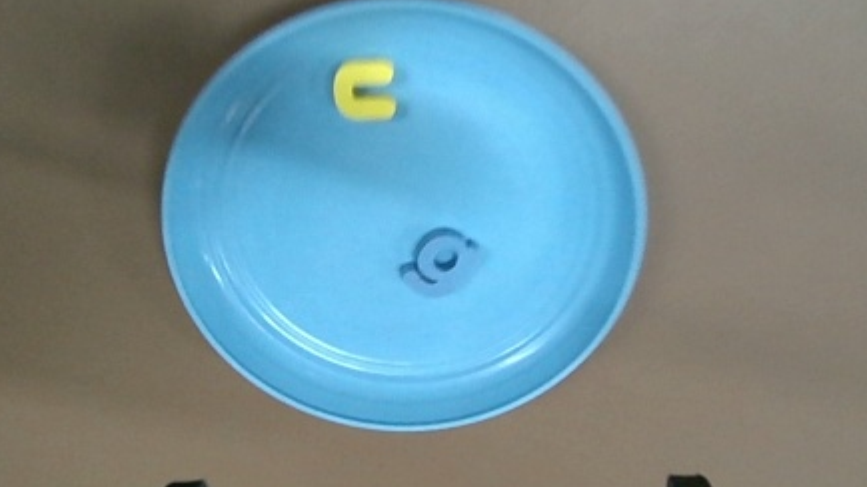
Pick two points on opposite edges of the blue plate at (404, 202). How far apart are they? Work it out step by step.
Actual span ~ 19.5 cm
Edges: (162, 212), (646, 212)
Apparent span = 646 - 162 = 484 px
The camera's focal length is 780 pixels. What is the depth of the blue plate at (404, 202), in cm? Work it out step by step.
Depth = focal length * actual span / apparent span = 780 * 19.5 / 484 = 31.4 cm
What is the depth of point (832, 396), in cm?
39.9
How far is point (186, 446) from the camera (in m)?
0.38
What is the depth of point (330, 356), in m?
0.35
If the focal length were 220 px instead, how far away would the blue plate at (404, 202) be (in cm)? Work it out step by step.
Depth = focal length * actual span / apparent span = 220 * 19.5 / 484 = 8.9 cm
